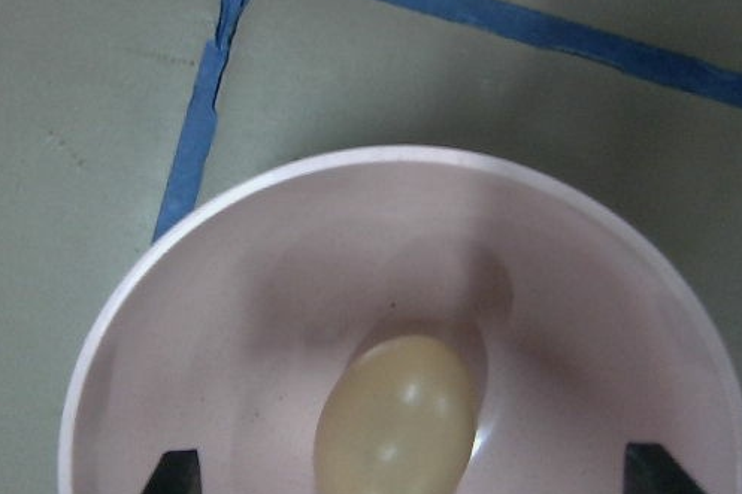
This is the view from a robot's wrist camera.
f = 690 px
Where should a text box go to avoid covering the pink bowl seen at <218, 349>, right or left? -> Right.
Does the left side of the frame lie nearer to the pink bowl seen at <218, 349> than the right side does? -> Yes.
